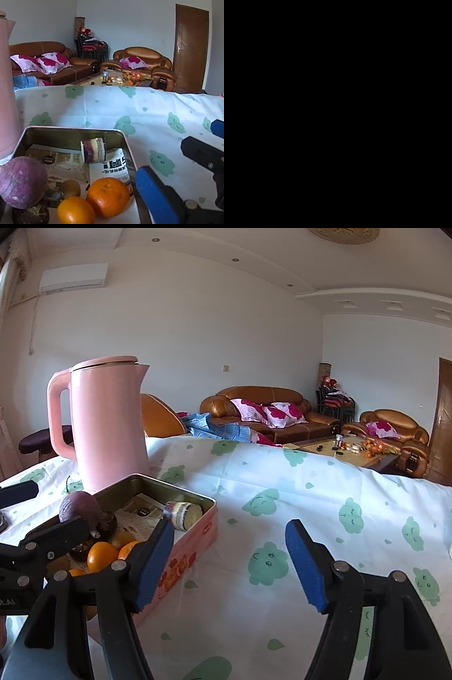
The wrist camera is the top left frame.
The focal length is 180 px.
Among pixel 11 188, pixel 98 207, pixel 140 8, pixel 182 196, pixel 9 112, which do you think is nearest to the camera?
pixel 11 188

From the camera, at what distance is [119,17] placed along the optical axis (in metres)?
3.970

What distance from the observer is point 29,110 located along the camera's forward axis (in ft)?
1.125

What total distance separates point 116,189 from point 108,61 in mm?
3615

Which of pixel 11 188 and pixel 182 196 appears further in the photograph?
pixel 182 196

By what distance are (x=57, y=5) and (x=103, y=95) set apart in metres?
3.986

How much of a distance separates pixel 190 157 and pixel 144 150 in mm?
169

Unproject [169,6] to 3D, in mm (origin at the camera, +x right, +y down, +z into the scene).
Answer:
(1570, -2493, 3592)

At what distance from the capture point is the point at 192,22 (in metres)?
3.577

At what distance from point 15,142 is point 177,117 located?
0.383 metres

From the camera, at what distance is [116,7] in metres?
3.897

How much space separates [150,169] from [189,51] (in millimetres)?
4472

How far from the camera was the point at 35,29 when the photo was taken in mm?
2875

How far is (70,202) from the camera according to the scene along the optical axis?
0.494 ft

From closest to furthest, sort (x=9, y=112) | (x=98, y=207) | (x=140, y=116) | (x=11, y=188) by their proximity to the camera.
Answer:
(x=11, y=188) → (x=98, y=207) → (x=9, y=112) → (x=140, y=116)

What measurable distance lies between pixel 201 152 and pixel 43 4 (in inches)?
151.58

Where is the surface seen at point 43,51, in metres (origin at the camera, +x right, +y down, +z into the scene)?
(-1.184, -1.119, 2.847)

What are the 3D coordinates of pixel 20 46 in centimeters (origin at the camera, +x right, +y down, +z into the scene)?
(-142.3, -109.8, 241.9)

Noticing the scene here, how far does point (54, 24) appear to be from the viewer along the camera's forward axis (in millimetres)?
3394

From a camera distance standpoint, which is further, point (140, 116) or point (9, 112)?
point (140, 116)

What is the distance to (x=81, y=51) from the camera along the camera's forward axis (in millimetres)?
3943

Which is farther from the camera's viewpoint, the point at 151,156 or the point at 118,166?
the point at 151,156

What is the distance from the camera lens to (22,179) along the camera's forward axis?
4.88 inches
